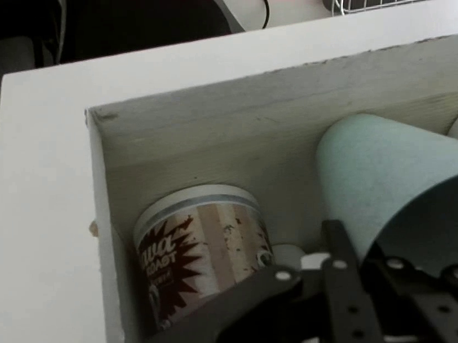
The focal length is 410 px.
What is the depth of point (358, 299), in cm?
10.2
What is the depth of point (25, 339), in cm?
12.7
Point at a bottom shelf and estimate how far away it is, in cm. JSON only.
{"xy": [269, 159], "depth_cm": 26.2}
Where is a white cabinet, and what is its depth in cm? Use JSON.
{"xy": [36, 165], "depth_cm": 16.9}
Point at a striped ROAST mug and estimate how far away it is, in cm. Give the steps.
Pixel: (212, 237)
Endpoints: (140, 269), (265, 228)
Size in the image = √((265 - 140)² + (269 - 228)²) = 132 px
Real size ≈ 8.3 cm
Depth = focal length · real size / size in the image = 410 · 8.3 / 132 = 25.8 cm
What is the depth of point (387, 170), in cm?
16.9
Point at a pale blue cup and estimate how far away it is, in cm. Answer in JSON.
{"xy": [401, 165], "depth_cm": 16.6}
